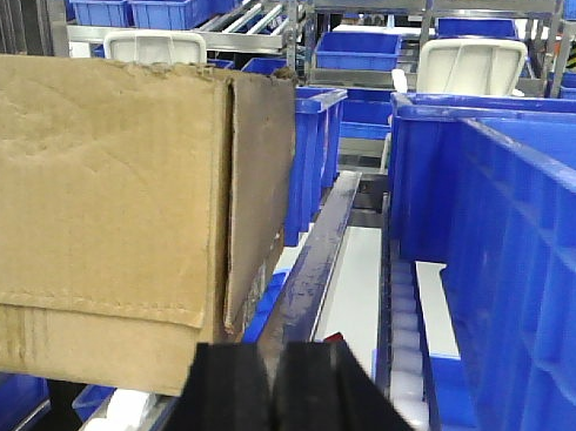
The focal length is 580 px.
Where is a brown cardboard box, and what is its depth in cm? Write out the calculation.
Location: (91, 204)
Opposite edges: (76, 380), (95, 60)
Size in the image = √((95 - 76)² + (380 - 60)²) = 321 px
True size ≈ 19.8 cm
Depth = focal length · true size / size in the image = 580 · 19.8 / 321 = 35.8 cm
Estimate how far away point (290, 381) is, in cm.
10.0
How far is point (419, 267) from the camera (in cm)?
67.5
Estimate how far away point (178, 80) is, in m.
0.31
